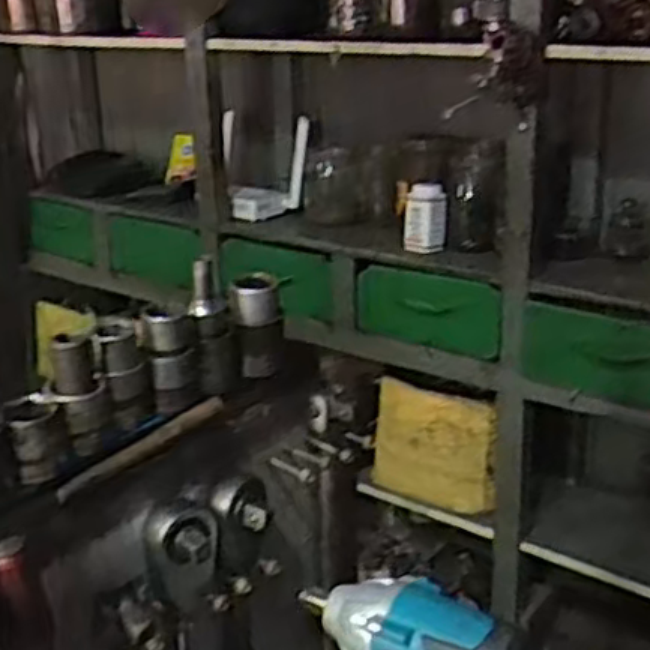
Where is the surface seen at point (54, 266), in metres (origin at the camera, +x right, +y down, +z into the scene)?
(-0.605, -0.132, 2.080)

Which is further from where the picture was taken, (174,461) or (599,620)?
(599,620)

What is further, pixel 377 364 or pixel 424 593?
pixel 377 364

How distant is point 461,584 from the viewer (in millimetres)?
1726

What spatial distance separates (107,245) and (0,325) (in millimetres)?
450

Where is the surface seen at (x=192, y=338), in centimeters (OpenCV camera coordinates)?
(-7.7, 0.8, 54.1)

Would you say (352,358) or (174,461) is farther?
(352,358)

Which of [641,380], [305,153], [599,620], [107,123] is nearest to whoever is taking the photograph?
[641,380]

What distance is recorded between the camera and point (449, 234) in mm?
1507

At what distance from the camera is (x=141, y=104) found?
2.14m

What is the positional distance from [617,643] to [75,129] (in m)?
1.67

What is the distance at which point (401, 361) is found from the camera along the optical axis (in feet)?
4.99

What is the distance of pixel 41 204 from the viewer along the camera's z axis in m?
2.05

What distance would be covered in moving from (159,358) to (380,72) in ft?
3.99

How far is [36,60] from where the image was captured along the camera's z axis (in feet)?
7.14

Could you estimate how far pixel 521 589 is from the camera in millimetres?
1531

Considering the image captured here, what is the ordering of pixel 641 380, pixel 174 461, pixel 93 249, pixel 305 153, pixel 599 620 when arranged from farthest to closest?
pixel 93 249, pixel 305 153, pixel 599 620, pixel 641 380, pixel 174 461

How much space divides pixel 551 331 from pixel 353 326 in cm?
38.7

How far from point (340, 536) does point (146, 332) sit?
0.25m

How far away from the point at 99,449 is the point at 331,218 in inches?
50.56

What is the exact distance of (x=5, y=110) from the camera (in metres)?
2.06

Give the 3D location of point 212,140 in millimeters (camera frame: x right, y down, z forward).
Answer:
(-205, -338, 1682)

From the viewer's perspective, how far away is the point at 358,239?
5.719 feet
